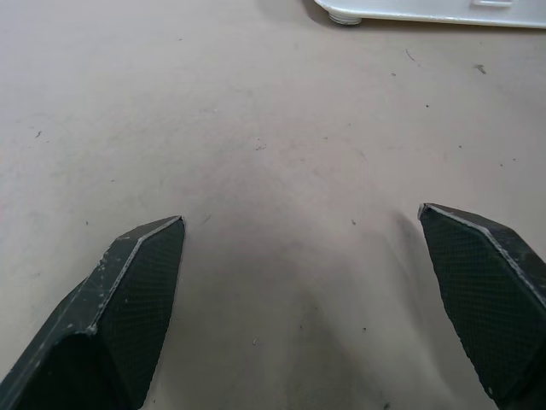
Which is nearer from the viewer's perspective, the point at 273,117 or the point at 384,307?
the point at 384,307

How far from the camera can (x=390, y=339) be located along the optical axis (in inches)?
3.54

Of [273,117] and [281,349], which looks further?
[273,117]

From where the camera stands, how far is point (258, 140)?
0.444ft

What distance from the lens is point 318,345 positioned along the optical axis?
3.54 inches

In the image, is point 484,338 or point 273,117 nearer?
point 484,338

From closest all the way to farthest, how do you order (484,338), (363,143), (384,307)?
(484,338) → (384,307) → (363,143)

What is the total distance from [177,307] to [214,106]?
0.089 meters

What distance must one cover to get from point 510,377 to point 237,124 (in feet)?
0.388

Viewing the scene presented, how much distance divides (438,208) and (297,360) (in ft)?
0.183

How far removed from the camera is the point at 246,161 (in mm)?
128

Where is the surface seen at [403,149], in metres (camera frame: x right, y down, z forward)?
(0.053, -0.023, 0.138)

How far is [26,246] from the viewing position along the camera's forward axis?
102mm

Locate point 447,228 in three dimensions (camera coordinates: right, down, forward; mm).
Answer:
(45, 6, 86)

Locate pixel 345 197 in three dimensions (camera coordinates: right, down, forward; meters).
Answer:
(0.026, -0.003, 0.122)

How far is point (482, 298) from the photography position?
0.071m

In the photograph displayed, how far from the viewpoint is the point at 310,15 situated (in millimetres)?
199

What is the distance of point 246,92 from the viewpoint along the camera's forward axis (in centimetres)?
15.3

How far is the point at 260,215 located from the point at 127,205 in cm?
4.5

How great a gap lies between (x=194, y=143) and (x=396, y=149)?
0.081 metres

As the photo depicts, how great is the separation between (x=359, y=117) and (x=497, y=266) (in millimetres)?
96

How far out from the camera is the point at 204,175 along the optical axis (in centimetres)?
12.3

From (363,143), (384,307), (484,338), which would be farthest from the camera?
(363,143)
